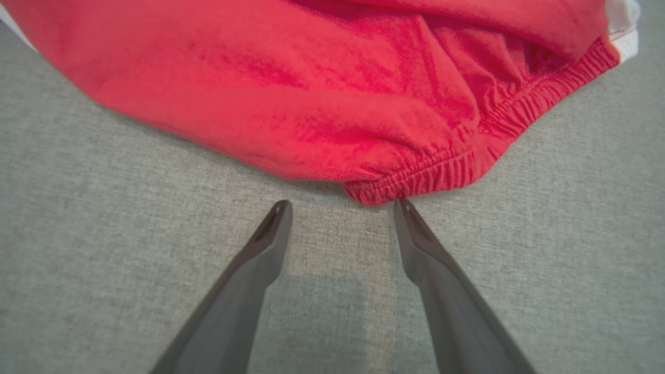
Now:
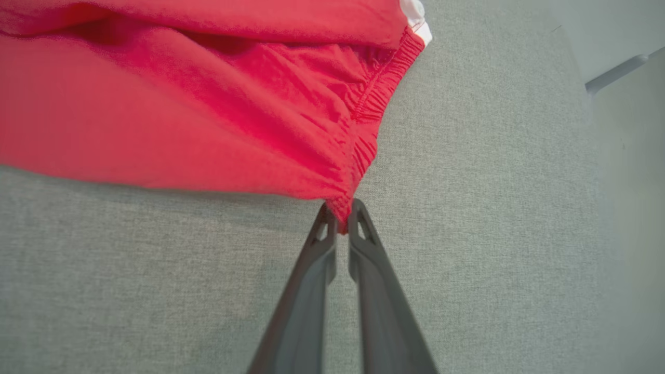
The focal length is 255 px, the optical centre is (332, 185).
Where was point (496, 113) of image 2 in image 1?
out of view
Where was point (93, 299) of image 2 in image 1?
out of view
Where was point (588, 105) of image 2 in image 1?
out of view
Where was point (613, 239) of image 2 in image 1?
out of view
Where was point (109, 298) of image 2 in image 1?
out of view
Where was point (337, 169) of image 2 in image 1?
moved
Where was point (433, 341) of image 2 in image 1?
out of view
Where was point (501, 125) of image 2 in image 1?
out of view
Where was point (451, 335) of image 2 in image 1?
out of view
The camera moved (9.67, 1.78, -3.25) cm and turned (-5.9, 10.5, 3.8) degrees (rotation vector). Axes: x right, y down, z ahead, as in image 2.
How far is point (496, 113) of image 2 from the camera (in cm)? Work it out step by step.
In image 1: out of view, so can't triangulate
Depth ≈ 22.3 cm
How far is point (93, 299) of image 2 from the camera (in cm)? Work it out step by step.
In image 1: out of view, so can't triangulate
Depth ≈ 12.5 cm
